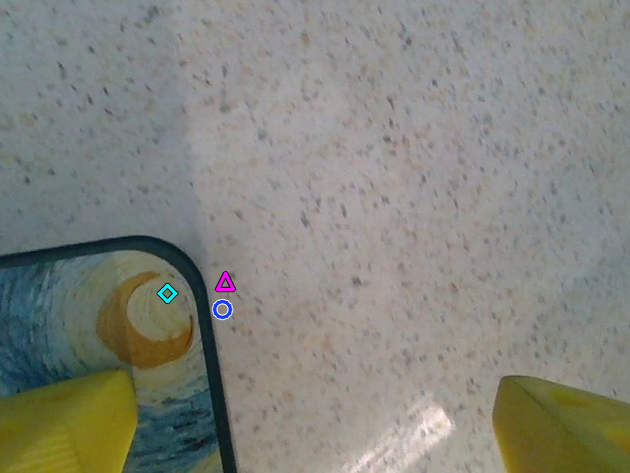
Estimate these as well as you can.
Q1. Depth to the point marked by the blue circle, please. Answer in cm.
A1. About 17.2 cm from the camera.

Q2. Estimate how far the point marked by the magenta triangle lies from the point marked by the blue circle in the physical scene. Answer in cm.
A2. My estimate is 1.1 cm.

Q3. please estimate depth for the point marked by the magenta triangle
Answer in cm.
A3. Close to 17.3 cm.

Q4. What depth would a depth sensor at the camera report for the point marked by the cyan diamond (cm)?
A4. That's 16.7 cm.

